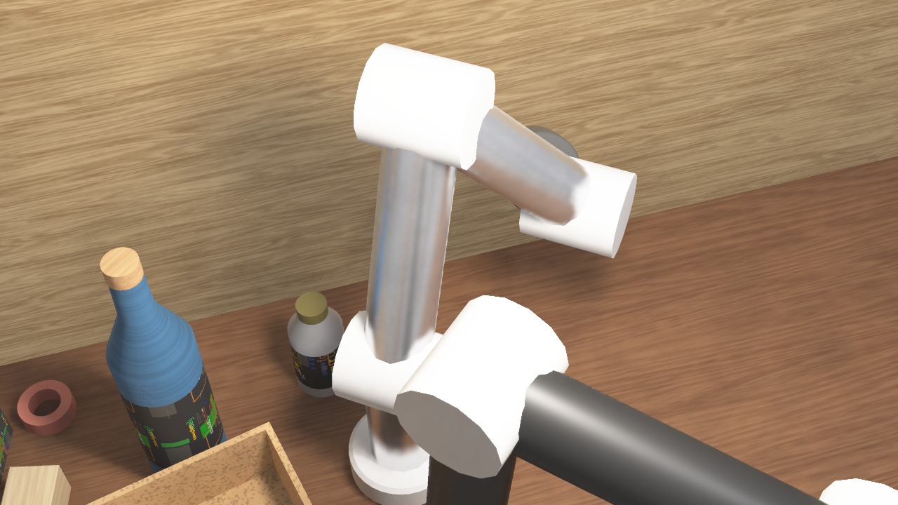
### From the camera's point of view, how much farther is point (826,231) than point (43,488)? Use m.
0.24 m.

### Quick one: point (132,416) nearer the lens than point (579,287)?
Yep.

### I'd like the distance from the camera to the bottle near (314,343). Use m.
1.12 m.

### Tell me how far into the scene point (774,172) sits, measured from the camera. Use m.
1.74 m.

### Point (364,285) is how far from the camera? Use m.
1.27 m.

